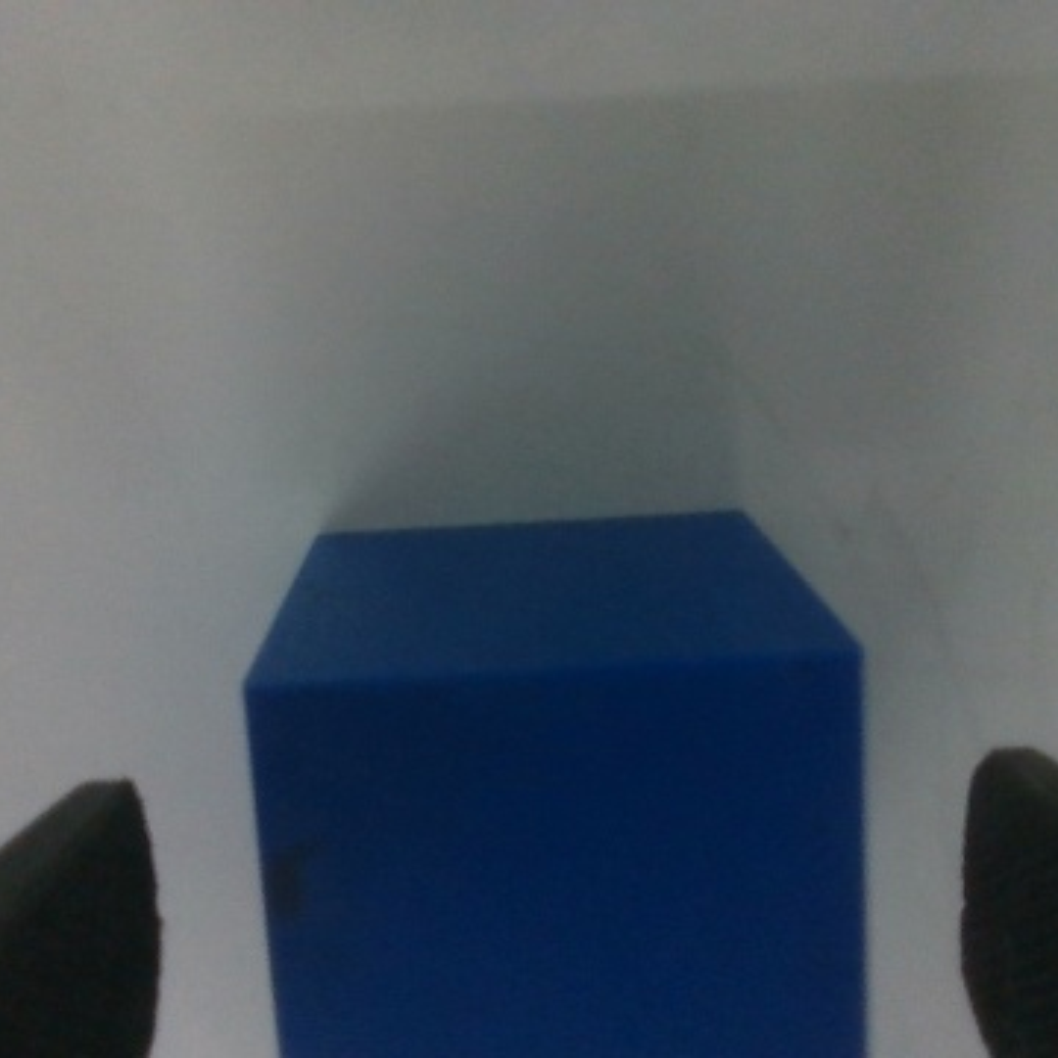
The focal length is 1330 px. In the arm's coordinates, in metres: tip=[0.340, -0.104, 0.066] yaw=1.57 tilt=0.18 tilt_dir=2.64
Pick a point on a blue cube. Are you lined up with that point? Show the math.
Blue cube: pixel (559, 677)
Where the gripper would land: (572, 876)
Offset right in the picture ≈ -0.001 m
Offset up in the picture ≈ 0.022 m
Picture right, in the arm's axes = (cos(yaw), sin(yaw)) = (cos(1.57), sin(1.57)) = (0.001, 1.000)
Picture up, in the arm's axes = (-sin(yaw), cos(yaw)) = (-1.000, 0.001)
Move = offset right × picture right + offset up × picture up = -0.001 × (0.001, 1.000) + 0.022 × (-1.000, 0.001) = (-0.022, -0.001) m
Target = tip + move = (0.340, -0.104) + (-0.022, -0.001) = (0.318, -0.105) m
Length of the move = √((-0.022)² + (-0.001)²) = 0.022 m
Lined up (within 0.02 m)? 0.022 ≥ 0.02, so no
